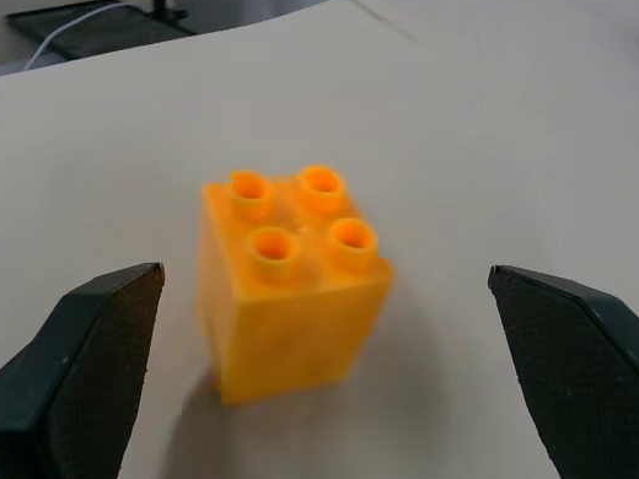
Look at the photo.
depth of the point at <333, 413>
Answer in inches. 4.3 inches.
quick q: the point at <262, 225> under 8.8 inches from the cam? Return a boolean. True
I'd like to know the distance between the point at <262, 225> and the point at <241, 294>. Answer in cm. Best guess: 1.7 centimetres.
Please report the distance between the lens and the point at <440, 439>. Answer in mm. About 105 millimetres from the camera.
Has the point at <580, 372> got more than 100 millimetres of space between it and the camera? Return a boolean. False
